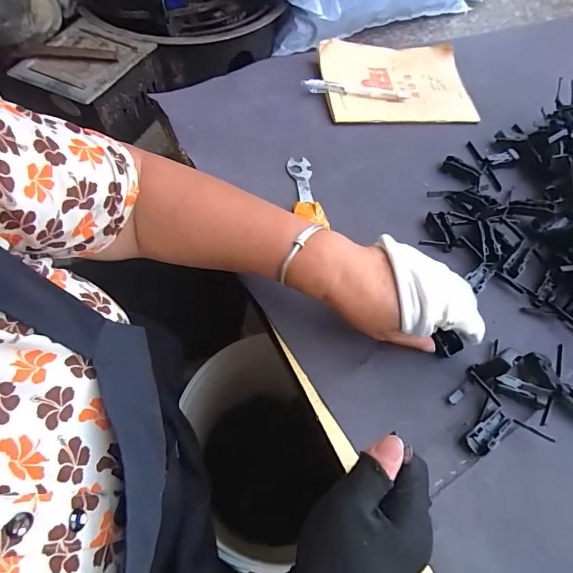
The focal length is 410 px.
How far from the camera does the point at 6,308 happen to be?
22.2cm

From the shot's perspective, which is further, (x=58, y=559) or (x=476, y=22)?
(x=476, y=22)

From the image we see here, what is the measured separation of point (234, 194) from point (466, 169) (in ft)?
1.035

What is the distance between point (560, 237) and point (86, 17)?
682 mm

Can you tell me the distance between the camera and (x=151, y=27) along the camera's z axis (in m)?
0.565

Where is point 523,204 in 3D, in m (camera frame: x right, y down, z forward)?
(0.275, -0.095, 0.472)

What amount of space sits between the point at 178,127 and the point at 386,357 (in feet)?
1.172

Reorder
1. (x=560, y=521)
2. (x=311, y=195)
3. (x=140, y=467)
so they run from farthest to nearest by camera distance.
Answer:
1. (x=311, y=195)
2. (x=560, y=521)
3. (x=140, y=467)

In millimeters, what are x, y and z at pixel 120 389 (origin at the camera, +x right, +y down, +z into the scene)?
(-116, 72, 289)

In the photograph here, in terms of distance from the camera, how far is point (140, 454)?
0.281 m

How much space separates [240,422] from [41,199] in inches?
22.92

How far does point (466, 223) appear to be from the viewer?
449mm

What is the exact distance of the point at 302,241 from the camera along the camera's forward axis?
1.062ft

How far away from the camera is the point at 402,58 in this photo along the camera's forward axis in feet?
1.981

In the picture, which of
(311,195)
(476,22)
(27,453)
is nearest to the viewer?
(27,453)

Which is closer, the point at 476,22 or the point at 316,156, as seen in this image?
the point at 316,156

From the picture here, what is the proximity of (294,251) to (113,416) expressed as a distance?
0.173m

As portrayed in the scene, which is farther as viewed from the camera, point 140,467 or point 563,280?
point 563,280

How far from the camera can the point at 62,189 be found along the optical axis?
265mm

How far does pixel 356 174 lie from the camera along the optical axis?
1.610 ft

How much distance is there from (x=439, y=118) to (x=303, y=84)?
19.5 centimetres

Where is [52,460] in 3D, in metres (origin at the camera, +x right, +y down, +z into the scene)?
(-0.138, 0.102, 0.245)

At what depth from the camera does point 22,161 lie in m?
0.240
